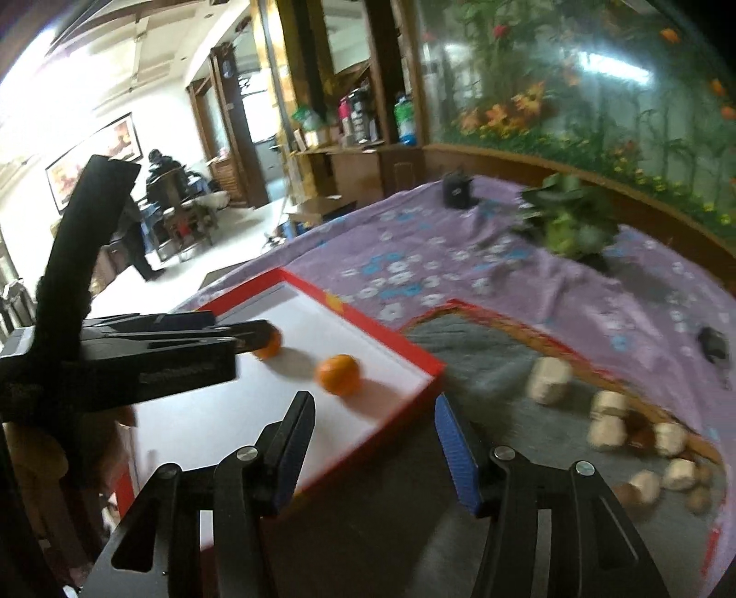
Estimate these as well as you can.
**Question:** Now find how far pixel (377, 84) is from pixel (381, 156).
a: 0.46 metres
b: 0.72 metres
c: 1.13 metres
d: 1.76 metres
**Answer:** a

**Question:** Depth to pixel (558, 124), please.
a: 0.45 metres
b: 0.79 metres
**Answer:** b

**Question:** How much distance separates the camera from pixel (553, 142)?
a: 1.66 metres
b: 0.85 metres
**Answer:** b

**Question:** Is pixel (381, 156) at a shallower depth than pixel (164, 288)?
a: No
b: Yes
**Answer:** b

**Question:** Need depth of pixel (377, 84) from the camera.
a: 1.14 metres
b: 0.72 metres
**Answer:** a

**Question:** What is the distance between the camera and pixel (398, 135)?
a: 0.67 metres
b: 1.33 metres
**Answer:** b

